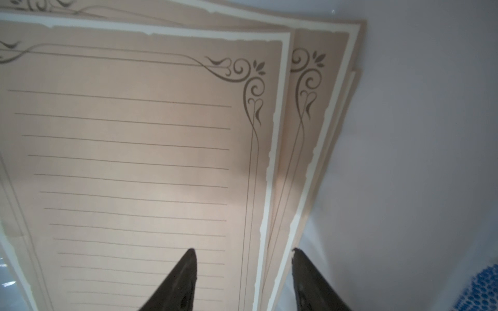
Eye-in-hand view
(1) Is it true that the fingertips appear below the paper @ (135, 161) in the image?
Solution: yes
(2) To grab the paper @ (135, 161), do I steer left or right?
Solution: left
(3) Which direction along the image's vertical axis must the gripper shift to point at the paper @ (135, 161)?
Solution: up
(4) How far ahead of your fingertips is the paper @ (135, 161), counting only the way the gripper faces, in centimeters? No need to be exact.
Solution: 3
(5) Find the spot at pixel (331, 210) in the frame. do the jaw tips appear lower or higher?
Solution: lower
